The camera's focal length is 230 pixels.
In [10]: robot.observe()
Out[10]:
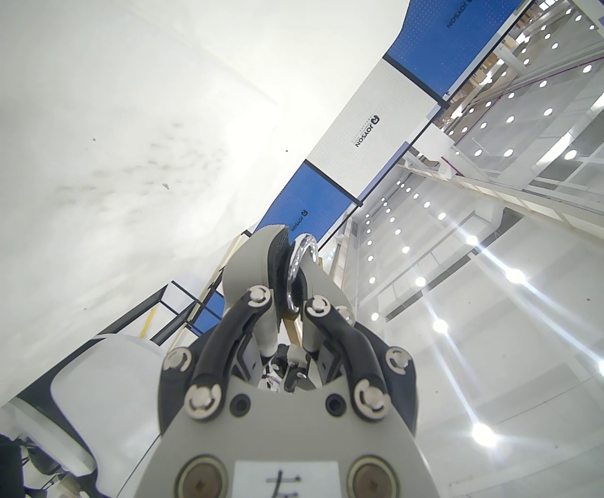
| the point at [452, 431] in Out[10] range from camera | 3.91 m |
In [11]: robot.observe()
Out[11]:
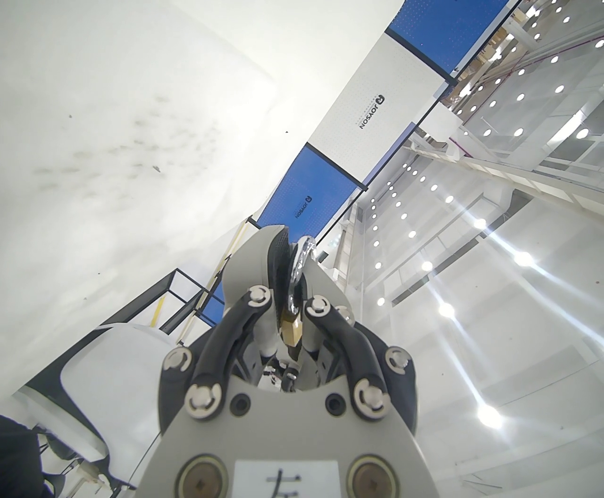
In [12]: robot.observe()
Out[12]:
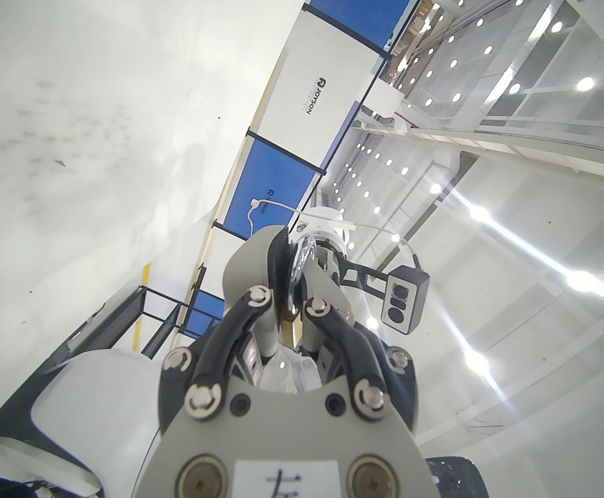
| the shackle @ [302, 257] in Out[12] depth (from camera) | 0.12 m |
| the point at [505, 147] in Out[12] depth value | 3.49 m |
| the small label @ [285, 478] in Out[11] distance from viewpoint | 0.05 m |
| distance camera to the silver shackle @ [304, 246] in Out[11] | 0.12 m |
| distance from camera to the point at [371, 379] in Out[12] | 0.06 m |
